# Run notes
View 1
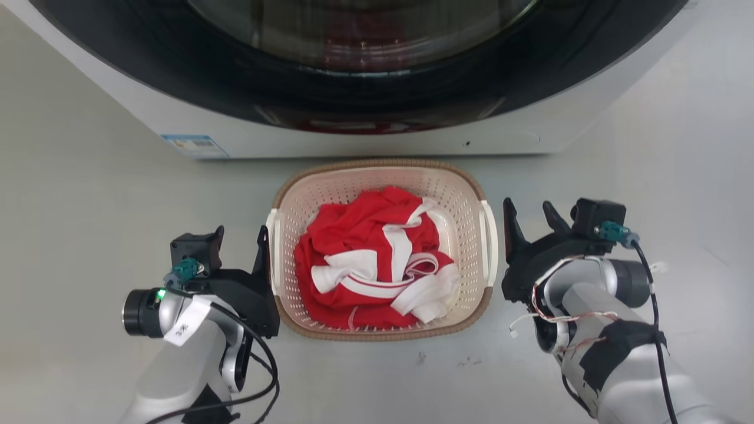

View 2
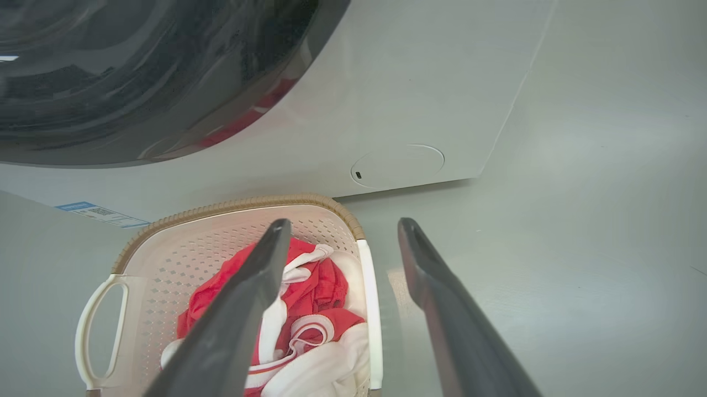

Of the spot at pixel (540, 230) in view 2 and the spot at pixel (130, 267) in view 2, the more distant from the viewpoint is the spot at pixel (540, 230) in view 2.
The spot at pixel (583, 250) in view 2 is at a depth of 13.3 in.
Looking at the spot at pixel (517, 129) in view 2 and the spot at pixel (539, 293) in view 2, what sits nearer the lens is the spot at pixel (539, 293) in view 2.
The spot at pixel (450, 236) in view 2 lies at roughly 15.2 in from the camera.
